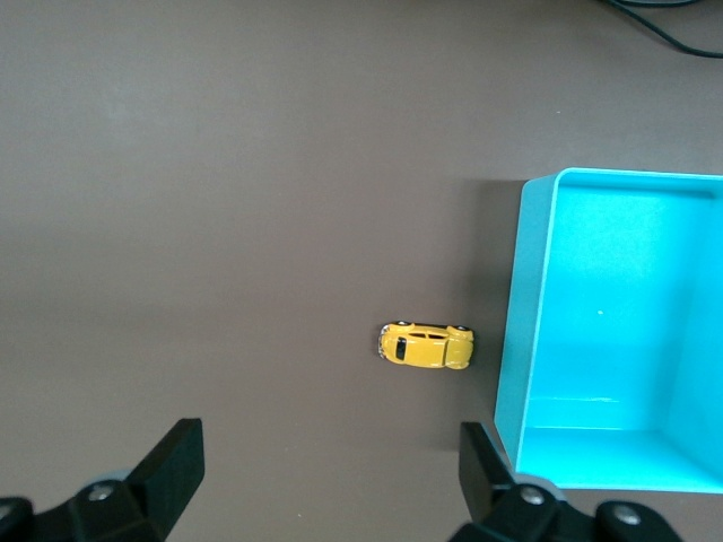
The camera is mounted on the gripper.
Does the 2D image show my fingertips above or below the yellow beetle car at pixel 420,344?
In the 2D image, the fingertips are below the yellow beetle car at pixel 420,344.

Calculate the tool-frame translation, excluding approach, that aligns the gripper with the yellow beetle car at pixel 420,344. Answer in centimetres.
Go 7.6 centimetres right and 5.6 centimetres down.

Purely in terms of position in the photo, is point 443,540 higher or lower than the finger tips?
In the photo, point 443,540 appears lower than the finger tips.

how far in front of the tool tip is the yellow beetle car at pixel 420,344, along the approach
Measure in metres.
Around 0.312 metres to go.

